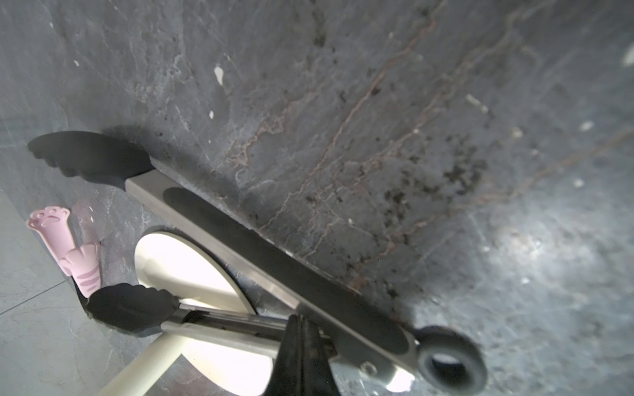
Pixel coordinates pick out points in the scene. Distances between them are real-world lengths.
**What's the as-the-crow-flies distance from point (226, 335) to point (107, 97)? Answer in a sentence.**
The 3D distance between point (226, 335) and point (107, 97) comes to 0.144 m.

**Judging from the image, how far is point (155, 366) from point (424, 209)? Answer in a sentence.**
distance from point (155, 366) to point (424, 209) is roughly 0.173 m

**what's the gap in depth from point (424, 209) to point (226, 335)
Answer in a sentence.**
Point (226, 335) is farther from the camera than point (424, 209) by 0.054 m.

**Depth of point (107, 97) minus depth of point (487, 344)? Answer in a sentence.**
The distance from the camera to point (107, 97) minus the distance to point (487, 344) comes out to 0.051 m.

